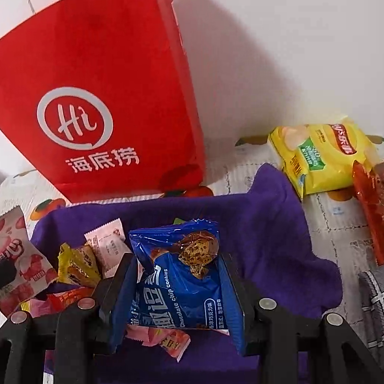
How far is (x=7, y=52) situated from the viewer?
12.3 centimetres

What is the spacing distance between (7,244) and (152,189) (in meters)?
0.201

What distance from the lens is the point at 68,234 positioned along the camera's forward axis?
0.282 metres

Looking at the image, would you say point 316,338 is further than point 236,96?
No

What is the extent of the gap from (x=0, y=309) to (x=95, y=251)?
0.460 feet

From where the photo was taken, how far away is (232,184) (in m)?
0.320

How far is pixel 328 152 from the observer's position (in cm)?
26.2

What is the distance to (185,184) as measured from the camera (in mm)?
309

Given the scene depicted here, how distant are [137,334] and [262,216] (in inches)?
6.86

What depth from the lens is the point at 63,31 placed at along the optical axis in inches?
4.88

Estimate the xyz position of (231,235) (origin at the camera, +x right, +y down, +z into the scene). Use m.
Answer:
(0.044, 0.050, 0.255)

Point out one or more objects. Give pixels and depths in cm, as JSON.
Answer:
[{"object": "cookie packet", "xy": [184, 279], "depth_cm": 10.4}]

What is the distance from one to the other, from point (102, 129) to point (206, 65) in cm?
17.2

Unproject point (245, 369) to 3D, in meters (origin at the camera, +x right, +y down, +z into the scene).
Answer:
(0.053, 0.165, 0.165)

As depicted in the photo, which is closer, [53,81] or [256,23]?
[53,81]

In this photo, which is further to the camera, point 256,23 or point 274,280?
point 256,23

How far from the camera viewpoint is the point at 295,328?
0.061 meters

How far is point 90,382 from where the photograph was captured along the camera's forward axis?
42mm
